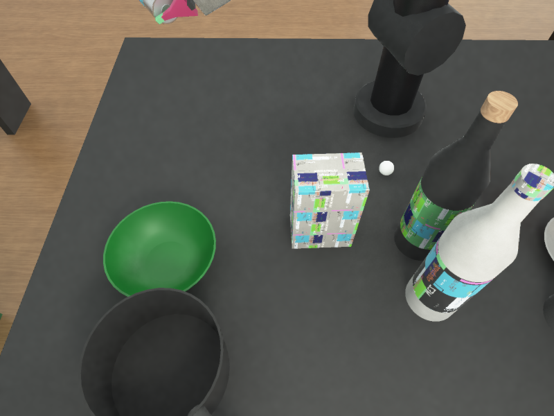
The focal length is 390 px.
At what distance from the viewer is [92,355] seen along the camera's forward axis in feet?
1.59

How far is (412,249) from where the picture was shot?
2.017 ft

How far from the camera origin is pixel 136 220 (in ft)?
2.08

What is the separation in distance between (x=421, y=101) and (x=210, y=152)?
1.433 ft

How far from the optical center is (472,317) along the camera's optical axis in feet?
1.91

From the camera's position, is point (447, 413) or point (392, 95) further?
point (392, 95)

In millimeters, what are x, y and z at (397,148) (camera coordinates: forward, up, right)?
(766, 116, 238)

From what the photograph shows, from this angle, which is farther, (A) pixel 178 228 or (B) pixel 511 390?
(A) pixel 178 228

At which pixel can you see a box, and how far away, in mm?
[327, 199], 528 mm

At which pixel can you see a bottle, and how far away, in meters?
(453, 179), 0.474 meters

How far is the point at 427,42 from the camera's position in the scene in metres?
0.61

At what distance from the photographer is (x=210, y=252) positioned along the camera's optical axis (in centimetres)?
60.7

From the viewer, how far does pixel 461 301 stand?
51.0 centimetres

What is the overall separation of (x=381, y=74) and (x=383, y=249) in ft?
1.06

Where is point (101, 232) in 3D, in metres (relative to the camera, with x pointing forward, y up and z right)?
(0.667, -0.042, -0.300)

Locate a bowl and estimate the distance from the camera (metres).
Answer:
[159, 248], 0.645 metres

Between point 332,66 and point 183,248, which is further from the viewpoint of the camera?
point 332,66

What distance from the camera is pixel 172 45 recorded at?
95.4 cm

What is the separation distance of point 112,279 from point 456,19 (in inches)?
25.55

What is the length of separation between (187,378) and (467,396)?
379 millimetres
